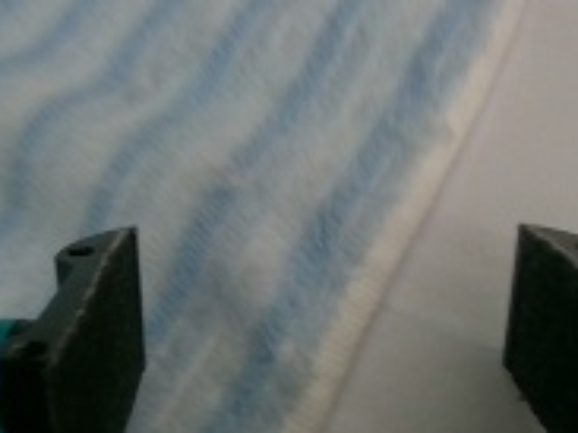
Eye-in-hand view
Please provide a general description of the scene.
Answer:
A piece of soft fabric with pale and blue stripes lies on a plain, light-colored surface, with its light edge running diagonally through the view. Two dark gripper fingers are visible at the lower left and lower right. The image is somewhat blurry and dimly lit.
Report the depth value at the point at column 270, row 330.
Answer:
112 millimeters
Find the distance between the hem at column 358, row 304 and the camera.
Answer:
113 millimeters
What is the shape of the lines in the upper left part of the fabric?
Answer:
Wavy and curved
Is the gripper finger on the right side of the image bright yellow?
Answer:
No, the gripper finger on the right side is black.
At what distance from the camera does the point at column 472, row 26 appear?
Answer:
141 millimeters
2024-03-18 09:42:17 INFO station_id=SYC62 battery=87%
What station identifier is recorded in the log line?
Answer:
SYC62
